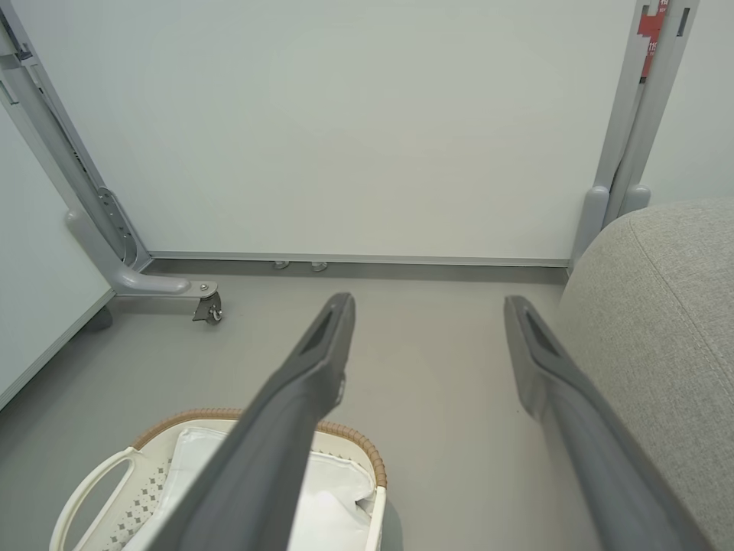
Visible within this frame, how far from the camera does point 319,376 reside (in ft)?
0.279

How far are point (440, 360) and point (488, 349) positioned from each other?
0.297 feet

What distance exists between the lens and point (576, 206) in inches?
25.22

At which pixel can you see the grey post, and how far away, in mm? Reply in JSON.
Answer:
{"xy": [641, 119], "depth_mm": 540}

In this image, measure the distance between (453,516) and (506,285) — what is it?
467 mm

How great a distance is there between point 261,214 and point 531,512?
27.06 inches

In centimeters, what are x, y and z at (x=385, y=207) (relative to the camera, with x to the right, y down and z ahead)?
(3.7, -13.1, 72.5)

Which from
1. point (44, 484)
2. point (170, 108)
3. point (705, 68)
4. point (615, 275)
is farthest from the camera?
point (170, 108)

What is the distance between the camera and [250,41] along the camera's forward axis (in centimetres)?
59.3

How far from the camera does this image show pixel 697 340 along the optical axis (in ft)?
0.793

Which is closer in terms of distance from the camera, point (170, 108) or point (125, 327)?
point (170, 108)

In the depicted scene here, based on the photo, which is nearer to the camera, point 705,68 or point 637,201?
point 705,68

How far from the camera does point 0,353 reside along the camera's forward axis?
625mm

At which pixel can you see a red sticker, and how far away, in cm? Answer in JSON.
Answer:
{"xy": [649, 21], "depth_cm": 46.6}

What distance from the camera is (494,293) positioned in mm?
769

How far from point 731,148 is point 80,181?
3.835 ft

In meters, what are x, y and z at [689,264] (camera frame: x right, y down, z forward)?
(0.273, -0.009, 0.286)

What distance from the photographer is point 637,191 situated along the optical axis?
1.955ft

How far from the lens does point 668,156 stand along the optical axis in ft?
1.836
